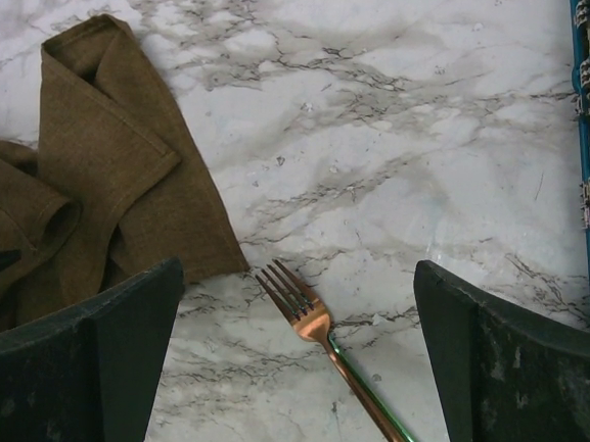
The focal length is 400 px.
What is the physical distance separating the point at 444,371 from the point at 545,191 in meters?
0.189

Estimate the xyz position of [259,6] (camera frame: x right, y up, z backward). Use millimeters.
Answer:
(-29, 175, -325)

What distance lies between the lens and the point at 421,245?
10.44 inches

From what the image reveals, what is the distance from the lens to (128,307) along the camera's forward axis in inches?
4.32

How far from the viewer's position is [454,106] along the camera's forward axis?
0.271 metres

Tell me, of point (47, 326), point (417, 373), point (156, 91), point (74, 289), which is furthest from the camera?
point (156, 91)

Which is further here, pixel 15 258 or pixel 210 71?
pixel 210 71

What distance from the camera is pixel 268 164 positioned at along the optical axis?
30.4 cm

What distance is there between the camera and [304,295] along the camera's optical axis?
0.906ft

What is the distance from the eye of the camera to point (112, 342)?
0.331 feet

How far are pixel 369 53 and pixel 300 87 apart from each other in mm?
57

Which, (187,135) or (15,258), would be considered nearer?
(15,258)

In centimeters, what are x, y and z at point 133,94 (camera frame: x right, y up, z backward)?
(-13.0, 10.2, -32.6)

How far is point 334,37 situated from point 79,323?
27.9 cm

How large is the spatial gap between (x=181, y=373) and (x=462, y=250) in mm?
220

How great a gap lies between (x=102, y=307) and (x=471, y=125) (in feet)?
0.824

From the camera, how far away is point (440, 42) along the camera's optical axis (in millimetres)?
280

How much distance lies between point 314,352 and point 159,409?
12.8 centimetres

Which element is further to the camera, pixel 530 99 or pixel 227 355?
pixel 227 355

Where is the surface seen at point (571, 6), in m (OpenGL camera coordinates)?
(0.183, 0.143, -0.255)

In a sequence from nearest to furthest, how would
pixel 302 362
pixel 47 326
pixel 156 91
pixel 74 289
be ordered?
pixel 47 326 → pixel 302 362 → pixel 74 289 → pixel 156 91

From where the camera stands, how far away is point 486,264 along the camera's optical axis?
0.252 metres

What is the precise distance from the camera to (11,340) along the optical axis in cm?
8.0
